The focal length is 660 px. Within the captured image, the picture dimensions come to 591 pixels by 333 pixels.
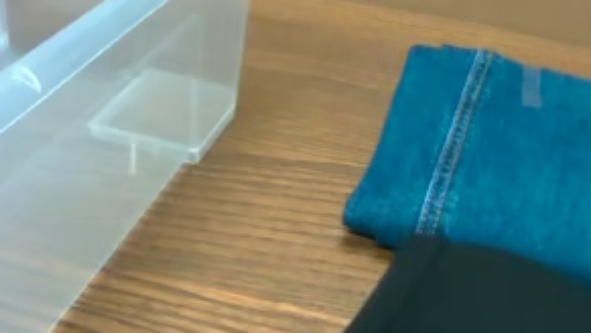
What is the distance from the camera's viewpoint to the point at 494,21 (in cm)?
59.9

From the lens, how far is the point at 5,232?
22.5 centimetres

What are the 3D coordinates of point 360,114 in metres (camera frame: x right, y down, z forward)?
(0.046, -0.035, 0.455)

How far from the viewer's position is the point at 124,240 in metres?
0.34

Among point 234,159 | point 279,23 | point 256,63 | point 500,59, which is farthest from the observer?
point 279,23

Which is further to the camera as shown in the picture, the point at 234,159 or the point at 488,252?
the point at 234,159

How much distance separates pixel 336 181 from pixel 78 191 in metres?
0.16

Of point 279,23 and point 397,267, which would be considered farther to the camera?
point 279,23

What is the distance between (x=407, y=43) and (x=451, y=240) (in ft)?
0.91

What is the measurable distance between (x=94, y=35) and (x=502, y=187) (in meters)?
0.21

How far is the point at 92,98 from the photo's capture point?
0.25m

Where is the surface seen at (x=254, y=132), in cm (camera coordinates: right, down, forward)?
(-2.4, -2.1, 42.7)

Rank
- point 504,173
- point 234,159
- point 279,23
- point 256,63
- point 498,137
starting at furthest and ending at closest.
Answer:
point 279,23, point 256,63, point 234,159, point 498,137, point 504,173

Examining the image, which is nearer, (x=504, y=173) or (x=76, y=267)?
(x=76, y=267)

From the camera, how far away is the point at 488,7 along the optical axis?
594 millimetres

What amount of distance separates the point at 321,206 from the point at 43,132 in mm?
179

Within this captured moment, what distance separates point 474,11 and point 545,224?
0.34 meters

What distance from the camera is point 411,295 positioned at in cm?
26.9

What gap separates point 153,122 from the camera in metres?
0.32

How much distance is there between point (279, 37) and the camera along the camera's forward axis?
541mm

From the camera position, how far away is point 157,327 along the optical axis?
0.972ft

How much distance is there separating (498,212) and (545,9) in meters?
0.34

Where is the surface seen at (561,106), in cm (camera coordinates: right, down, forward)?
(16.2, -3.7, 38.9)
